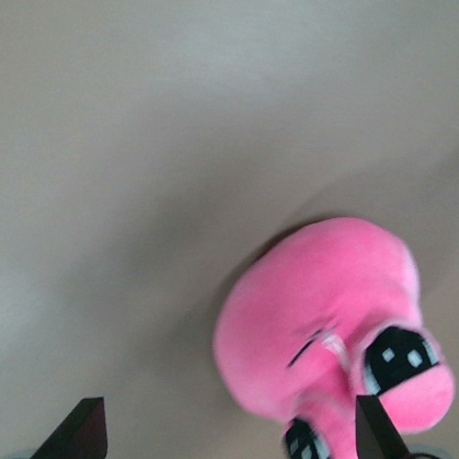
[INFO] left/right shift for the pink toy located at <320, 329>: Right: 5 centimeters
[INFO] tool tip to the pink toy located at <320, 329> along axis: 11 centimeters
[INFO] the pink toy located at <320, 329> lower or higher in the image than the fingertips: Higher
